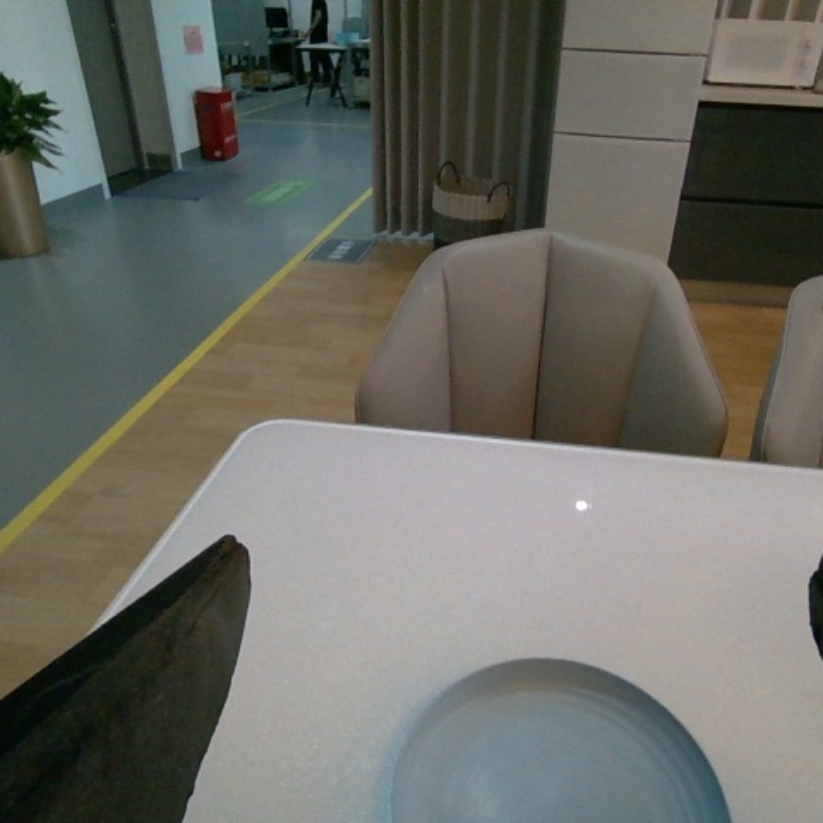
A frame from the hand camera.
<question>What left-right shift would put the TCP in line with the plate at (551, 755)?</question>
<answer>Relative to the jaws, the side-to-side position of the plate at (551, 755) is 50 mm to the right.</answer>
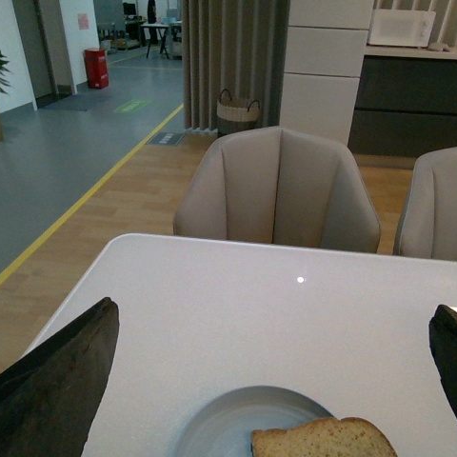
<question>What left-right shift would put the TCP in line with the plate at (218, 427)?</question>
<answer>Relative to the jaws, the side-to-side position of the plate at (218, 427) is 31 mm to the left.</answer>
